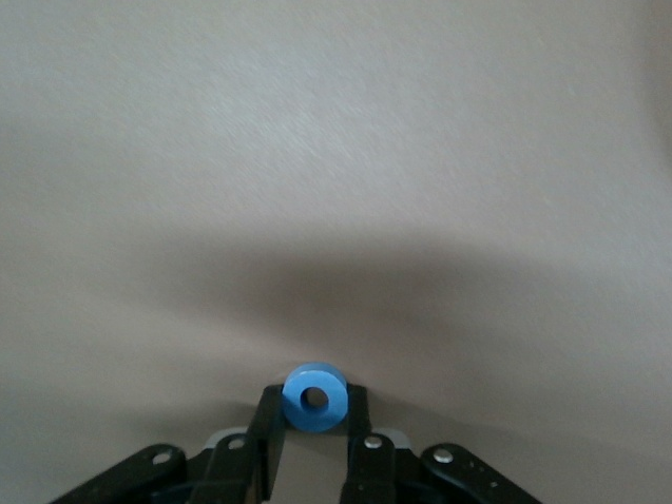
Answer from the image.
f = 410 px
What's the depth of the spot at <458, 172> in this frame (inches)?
About 5.6 inches.
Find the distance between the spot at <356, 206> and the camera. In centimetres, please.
About 14.5 centimetres.
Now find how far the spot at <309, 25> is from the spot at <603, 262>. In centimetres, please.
About 13.2 centimetres.
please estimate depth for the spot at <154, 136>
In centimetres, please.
About 14.5 centimetres.
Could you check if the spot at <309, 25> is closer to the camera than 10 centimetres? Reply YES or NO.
NO.
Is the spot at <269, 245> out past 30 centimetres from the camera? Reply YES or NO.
NO.
